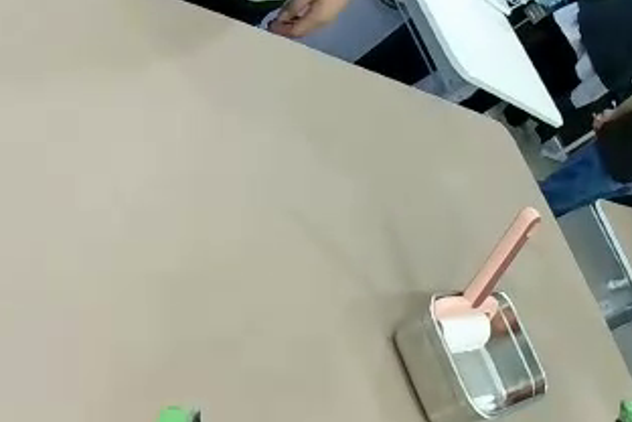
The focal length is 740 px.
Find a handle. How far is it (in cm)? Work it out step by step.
Position in the image: (487, 278)
Edges: (470, 303), (534, 209)
Apparent span = sqrt((534 - 470)**2 + (303 - 209)**2) = 114 px
Physical span ~ 10.9 cm
Distance = focal length * physical span / apparent span = 740 * 10.9 / 114 = 70.8 cm
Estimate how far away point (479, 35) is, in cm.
155.5
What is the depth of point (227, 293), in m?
0.532
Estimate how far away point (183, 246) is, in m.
0.519
